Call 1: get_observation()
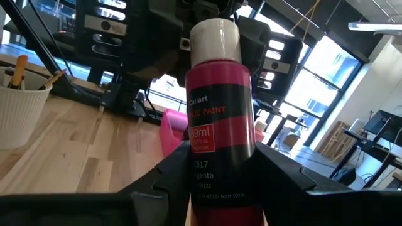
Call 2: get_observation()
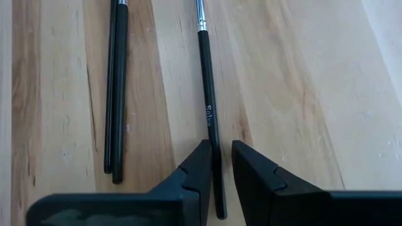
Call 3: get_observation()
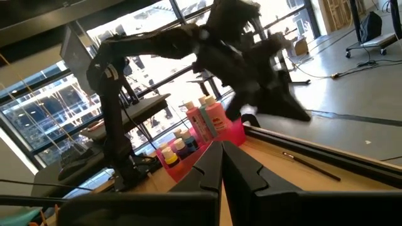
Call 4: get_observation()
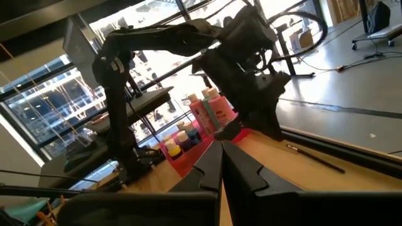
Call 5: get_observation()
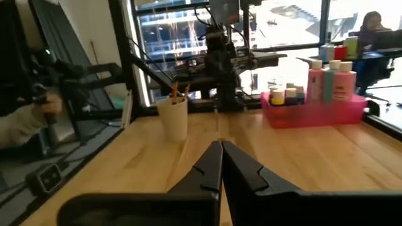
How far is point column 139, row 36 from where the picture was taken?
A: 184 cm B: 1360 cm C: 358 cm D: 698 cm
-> C
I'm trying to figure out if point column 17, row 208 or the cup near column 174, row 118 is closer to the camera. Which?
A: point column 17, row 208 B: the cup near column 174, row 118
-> A
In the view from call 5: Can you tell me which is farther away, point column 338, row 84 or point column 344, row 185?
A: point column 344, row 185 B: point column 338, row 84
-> B
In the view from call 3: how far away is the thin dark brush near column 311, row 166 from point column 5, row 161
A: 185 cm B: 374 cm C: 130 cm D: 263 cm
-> B
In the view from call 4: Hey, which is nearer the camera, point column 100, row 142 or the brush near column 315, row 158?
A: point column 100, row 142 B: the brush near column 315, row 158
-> B
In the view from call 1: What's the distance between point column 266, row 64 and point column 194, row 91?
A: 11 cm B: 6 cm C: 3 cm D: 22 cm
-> A
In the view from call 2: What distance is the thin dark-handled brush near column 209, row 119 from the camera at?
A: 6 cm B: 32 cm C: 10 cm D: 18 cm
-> C
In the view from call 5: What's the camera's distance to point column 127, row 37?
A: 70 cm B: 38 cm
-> A
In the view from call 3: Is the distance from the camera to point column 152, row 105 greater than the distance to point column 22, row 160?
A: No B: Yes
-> A
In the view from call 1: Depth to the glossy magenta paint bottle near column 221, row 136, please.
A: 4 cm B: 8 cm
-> B
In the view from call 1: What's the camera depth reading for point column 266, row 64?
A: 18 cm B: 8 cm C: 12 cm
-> A
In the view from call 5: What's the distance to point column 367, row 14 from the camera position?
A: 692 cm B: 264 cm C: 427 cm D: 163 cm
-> B
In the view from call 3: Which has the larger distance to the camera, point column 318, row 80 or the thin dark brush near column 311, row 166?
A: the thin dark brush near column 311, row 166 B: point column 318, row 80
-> B
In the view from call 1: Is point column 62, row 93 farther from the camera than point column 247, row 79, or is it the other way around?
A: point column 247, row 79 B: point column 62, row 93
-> B
